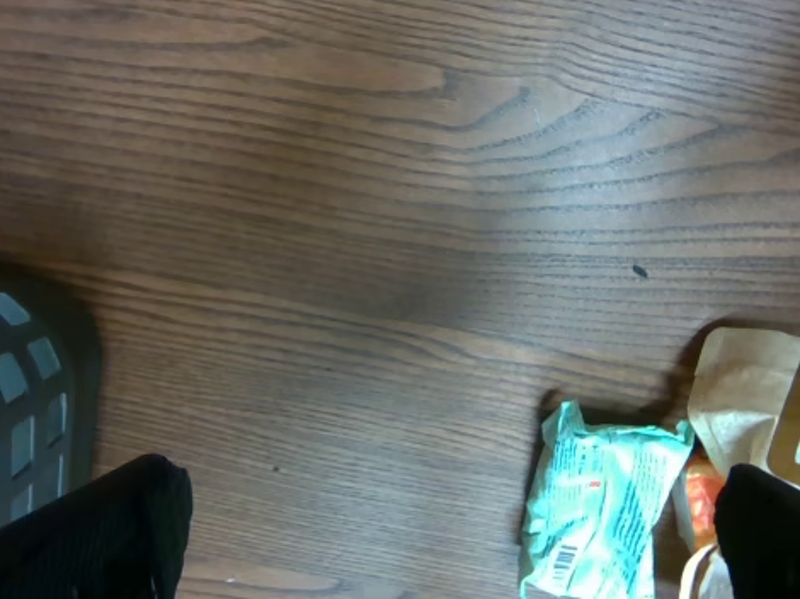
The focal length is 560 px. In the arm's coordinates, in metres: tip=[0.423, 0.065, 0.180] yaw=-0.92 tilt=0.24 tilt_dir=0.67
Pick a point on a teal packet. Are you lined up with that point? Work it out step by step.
Teal packet: pixel (610, 465)
Where the gripper would land: (448, 283)
Offset right in the picture ≈ 0.079 m
Offset up in the picture ≈ -0.081 m
Picture right, in the arm's axes = (cos(yaw), sin(yaw)) = (cos(-0.92), sin(-0.92)) = (0.606, -0.796)
Picture up, in the arm's axes = (-sin(yaw), cos(yaw)) = (0.796, 0.606)
Move = offset right × picture right + offset up × picture up = 0.079 × (0.606, -0.796) + (-0.081) × (0.796, 0.606) = (-0.017, -0.112) m
New position = tip + move = (0.423, 0.065) + (-0.017, -0.112) = (0.406, -0.047) m
Distance to move = √((-0.017)² + (-0.112)²) = 0.113 m
Lined up (within 0.02 m)? 0.113 ≥ 0.02, so no
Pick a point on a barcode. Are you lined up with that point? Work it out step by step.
Barcode: pixel (565, 559)
Where the gripper would land: (448, 283)
Offset right in the picture ≈ 0.063 m
Offset up in the picture ≈ -0.141 m
Picture right, in the arm's axes = (cos(yaw), sin(yaw)) = (cos(-0.92), sin(-0.92)) = (0.606, -0.796)
Picture up, in the arm's axes = (-sin(yaw), cos(yaw)) = (0.796, 0.606)
Move = offset right × picture right + offset up × picture up = 0.063 × (0.606, -0.796) + (-0.141) × (0.796, 0.606) = (-0.074, -0.136) m
New position = tip + move = (0.423, 0.065) + (-0.074, -0.136) = (0.349, -0.071) m
Distance to move = √((-0.074)² + (-0.136)²) = 0.155 m
Lined up (within 0.02 m)? 0.155 ≥ 0.02, so no
